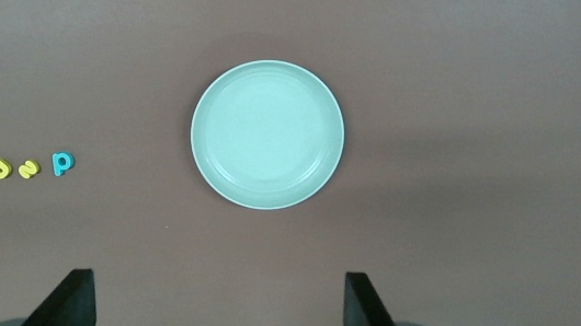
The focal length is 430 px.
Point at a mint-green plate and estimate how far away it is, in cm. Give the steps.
Location: (266, 130)
Edges: (191, 134), (343, 134)
Span in pixels = 343 - 191 = 152 px
Physical span ≈ 19.8 cm
Distance = focal length · physical span / span in pixels = 430 · 19.8 / 152 = 56.0 cm
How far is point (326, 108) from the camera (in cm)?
55.4
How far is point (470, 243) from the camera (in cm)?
60.6
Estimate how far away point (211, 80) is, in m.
0.561
